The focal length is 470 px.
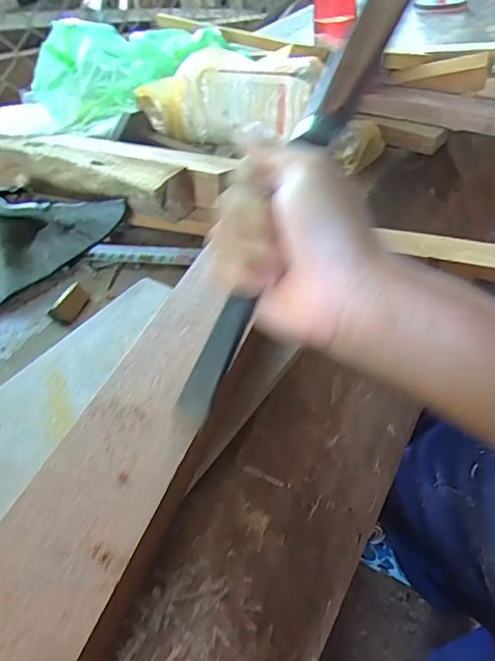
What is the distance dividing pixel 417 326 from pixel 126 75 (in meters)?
0.67

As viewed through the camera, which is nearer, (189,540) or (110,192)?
(189,540)

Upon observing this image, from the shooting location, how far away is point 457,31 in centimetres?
98.1

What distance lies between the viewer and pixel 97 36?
0.66 meters

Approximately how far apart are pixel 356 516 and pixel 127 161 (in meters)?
0.38

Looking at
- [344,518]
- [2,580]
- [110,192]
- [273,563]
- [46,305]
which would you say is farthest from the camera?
[110,192]

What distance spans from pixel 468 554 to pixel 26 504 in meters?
0.38

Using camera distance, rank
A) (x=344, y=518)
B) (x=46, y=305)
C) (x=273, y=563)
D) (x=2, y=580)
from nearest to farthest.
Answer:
(x=2, y=580)
(x=273, y=563)
(x=344, y=518)
(x=46, y=305)

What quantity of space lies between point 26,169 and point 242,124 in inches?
9.79

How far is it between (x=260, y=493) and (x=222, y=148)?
0.43 metres

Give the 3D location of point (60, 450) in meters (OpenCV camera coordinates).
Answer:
(-0.095, 0.061, 0.238)

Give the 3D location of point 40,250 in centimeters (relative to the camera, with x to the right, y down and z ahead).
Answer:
(-20.0, -7.7, 44.9)

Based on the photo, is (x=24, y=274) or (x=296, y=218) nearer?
(x=296, y=218)

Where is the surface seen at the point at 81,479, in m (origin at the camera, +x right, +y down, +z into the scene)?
(-0.080, 0.071, 0.223)

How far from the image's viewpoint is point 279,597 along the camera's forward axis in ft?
0.89

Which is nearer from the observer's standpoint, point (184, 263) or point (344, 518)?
point (344, 518)

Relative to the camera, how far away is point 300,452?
32.0 cm

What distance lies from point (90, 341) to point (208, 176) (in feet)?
0.69

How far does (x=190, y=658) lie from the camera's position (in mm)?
223

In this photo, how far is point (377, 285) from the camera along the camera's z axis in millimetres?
224

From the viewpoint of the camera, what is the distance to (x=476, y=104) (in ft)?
1.82

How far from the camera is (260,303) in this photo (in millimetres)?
248

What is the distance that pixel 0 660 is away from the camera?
0.569ft
